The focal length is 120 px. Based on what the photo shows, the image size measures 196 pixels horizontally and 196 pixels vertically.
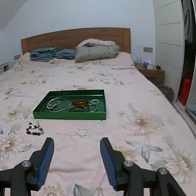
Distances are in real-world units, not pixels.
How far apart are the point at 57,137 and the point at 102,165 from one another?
17.5 cm

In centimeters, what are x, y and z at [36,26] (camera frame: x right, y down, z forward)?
(-99.7, -127.9, 168.0)

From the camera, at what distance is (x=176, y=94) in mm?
1378

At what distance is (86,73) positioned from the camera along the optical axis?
1.048 meters

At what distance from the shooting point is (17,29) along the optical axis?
65.87 inches

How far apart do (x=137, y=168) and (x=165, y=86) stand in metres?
1.750

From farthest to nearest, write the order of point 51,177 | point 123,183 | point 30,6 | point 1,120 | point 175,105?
point 30,6
point 175,105
point 1,120
point 51,177
point 123,183

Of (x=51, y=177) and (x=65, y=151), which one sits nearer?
(x=51, y=177)

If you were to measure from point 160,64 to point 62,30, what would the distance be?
1675 millimetres

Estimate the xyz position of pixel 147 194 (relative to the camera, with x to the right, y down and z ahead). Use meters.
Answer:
(0.128, 0.216, 0.205)

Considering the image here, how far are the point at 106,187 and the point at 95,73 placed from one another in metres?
0.925

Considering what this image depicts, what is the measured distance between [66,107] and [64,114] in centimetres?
9.5

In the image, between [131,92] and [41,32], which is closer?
[131,92]

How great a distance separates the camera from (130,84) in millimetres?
817

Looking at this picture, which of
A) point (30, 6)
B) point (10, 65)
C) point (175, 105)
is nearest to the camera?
point (175, 105)

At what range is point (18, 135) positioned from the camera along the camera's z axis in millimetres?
364

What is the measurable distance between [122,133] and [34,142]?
0.293 meters

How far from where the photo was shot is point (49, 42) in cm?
178.9

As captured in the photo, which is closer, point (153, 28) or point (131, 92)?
point (131, 92)

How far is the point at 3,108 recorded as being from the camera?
0.526 m

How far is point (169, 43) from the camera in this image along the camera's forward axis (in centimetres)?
140.4

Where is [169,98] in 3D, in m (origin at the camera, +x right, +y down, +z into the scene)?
(0.953, -0.018, 1.426)

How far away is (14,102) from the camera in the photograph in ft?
1.953
